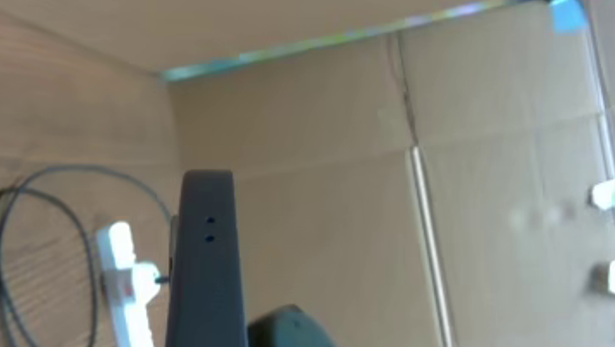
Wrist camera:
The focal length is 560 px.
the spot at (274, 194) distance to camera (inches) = 42
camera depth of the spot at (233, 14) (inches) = 29
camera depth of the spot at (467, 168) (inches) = 41
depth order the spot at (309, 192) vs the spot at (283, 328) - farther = spot at (309, 192)
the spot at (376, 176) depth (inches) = 41
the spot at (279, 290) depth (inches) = 42
